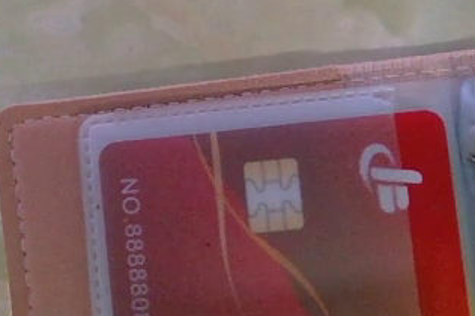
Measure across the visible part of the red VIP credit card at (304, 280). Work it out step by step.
Physical size ≈ 5.8 cm
Edges: (98, 288), (463, 275)
Size in the image = √((463 − 98)² + (288 − 275)²) = 365 px
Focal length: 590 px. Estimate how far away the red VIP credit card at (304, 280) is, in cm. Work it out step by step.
Depth = focal length × physical size / size in the image = 590 × 5.8 / 365 = 9.4 cm
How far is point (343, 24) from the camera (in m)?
0.103
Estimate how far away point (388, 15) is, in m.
0.102
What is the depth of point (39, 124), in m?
0.102
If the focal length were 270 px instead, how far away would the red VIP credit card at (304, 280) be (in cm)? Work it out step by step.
Depth = focal length × physical size / size in the image = 270 × 5.8 / 365 = 4.3 cm
